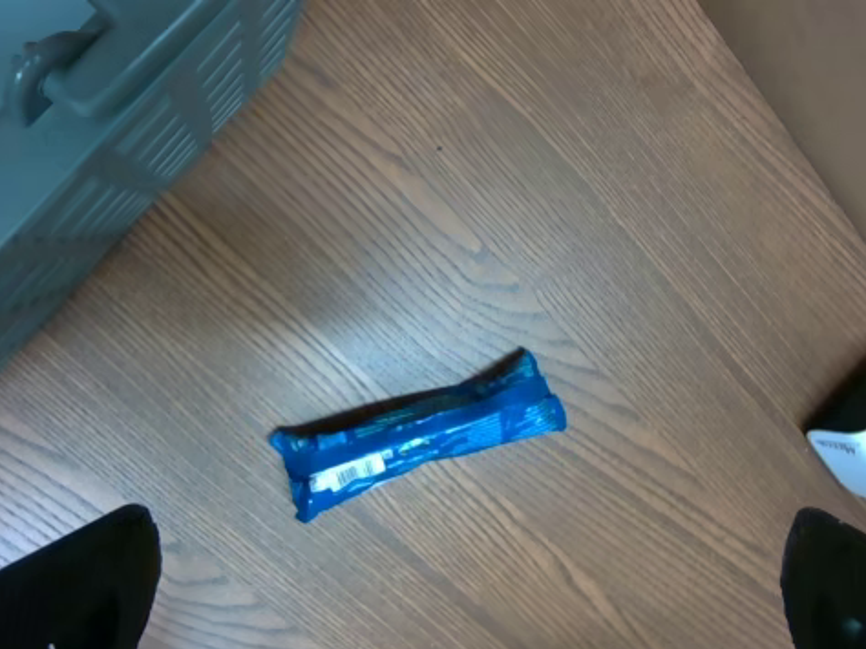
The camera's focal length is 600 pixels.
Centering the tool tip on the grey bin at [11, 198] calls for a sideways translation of 0.124 m left.
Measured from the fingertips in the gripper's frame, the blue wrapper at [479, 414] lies 0.011 m right, 0.154 m down and 0.263 m forward.
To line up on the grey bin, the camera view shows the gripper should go up.
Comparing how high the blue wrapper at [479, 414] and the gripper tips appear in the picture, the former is higher.
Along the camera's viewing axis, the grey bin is 0.162 m out.
